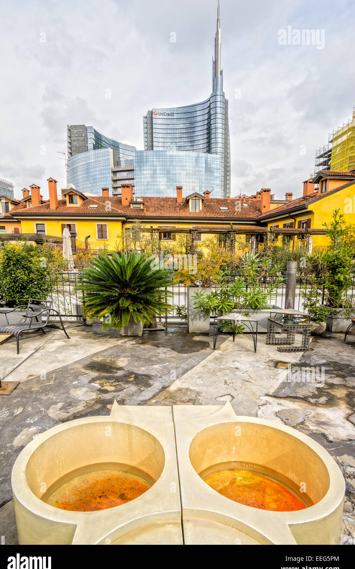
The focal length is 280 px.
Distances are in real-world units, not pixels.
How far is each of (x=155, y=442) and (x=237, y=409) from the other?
1571 mm

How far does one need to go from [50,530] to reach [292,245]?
20.6 metres

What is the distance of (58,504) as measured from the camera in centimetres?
164

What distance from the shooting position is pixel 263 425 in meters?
1.90

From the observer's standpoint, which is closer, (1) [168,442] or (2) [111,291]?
(1) [168,442]

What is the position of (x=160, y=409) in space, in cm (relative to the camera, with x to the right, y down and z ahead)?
(-13, 96, 214)

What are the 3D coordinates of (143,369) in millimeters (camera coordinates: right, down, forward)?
(-501, 1262, 4148)

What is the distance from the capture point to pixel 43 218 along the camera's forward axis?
2386 centimetres

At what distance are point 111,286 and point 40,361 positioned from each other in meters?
1.90

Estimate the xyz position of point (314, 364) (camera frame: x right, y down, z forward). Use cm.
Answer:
(215, 126, 442)

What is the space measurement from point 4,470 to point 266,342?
4.60 m

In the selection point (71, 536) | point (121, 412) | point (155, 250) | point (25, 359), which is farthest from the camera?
point (155, 250)

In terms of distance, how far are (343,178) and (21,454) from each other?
80.6 feet

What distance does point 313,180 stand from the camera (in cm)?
2276

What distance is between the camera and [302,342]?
5198 millimetres

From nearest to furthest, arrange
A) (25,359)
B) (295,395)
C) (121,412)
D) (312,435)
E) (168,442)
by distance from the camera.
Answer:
(168,442)
(121,412)
(312,435)
(295,395)
(25,359)

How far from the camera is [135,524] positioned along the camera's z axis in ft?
4.00

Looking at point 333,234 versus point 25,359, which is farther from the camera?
point 333,234

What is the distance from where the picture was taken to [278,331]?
20.3 feet

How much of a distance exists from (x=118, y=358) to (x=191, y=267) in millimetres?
2560

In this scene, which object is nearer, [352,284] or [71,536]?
[71,536]

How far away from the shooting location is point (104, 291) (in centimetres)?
548

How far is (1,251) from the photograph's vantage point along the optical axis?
7.02 m
